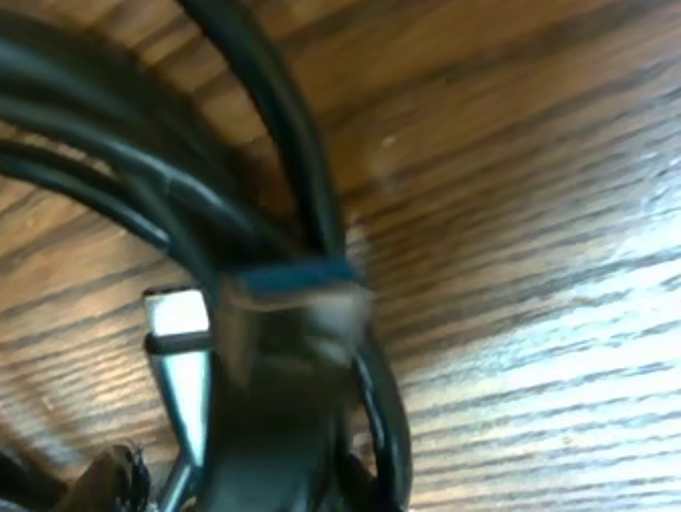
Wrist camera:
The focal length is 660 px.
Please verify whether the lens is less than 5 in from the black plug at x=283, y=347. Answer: yes
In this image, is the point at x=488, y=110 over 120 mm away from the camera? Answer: no
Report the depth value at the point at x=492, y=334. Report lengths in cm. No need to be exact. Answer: about 9 cm
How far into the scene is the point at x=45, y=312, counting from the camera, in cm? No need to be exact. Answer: about 10 cm
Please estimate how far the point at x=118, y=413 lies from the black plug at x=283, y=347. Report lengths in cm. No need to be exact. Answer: about 6 cm
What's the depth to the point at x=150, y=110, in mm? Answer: about 74 mm
